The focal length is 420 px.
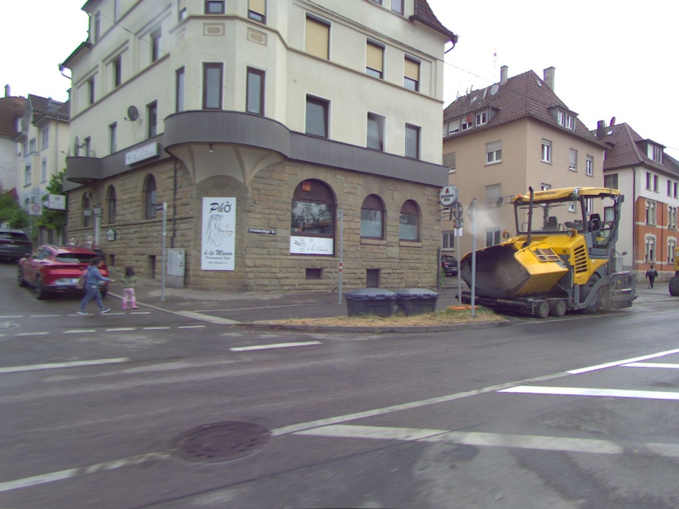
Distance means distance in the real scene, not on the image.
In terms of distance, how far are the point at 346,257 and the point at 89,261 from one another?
9628 millimetres

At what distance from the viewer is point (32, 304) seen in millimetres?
11349

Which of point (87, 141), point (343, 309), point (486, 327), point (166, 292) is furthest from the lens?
point (87, 141)

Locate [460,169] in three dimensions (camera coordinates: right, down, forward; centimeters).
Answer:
(867, -586, 2971)

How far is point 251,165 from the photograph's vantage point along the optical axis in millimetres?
15294

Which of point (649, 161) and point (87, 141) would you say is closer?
point (87, 141)

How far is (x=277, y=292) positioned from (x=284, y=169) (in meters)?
4.55

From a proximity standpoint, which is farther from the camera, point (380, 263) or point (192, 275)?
point (380, 263)

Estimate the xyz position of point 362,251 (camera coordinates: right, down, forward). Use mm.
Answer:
(1011, -119, 18422)

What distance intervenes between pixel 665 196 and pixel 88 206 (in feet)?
156

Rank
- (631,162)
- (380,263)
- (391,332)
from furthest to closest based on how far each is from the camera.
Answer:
(631,162)
(380,263)
(391,332)

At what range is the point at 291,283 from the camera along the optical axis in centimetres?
1643

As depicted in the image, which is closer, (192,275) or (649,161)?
(192,275)

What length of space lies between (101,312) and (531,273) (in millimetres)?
11196

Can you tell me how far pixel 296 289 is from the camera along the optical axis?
1657 cm

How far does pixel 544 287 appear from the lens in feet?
40.5

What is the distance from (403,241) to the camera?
1969 cm

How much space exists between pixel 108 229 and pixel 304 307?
1385cm

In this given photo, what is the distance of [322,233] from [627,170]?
3239 centimetres

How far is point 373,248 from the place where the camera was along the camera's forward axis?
18.8m

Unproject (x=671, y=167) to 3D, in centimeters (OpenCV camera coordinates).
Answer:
(3802, -952, 4674)

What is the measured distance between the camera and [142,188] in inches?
741

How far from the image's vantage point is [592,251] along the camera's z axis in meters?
12.9
